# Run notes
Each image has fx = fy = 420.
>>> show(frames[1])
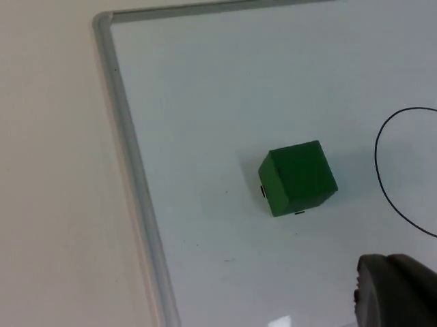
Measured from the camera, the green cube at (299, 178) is 36.3 centimetres away.
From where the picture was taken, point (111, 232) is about 37.5 centimetres away.
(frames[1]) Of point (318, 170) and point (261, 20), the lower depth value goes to point (318, 170).
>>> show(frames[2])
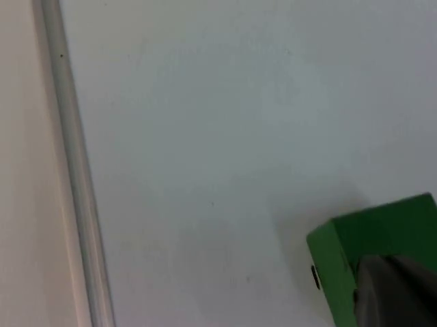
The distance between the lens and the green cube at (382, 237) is 17.9 centimetres.
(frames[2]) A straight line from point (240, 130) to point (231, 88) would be 3.0 centimetres long.
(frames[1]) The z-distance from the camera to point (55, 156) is 39.7 centimetres.
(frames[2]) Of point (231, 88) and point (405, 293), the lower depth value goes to point (405, 293).
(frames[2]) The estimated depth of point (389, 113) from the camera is 26.7 centimetres.
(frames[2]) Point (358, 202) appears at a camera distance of 24.4 centimetres.
